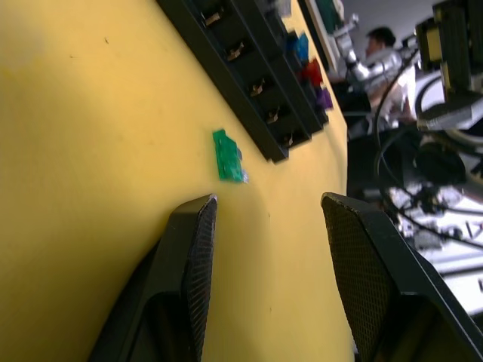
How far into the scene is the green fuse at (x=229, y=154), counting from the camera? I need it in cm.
Approximately 12.1 cm.
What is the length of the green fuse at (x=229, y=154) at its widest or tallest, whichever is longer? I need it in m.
My estimate is 0.021 m.
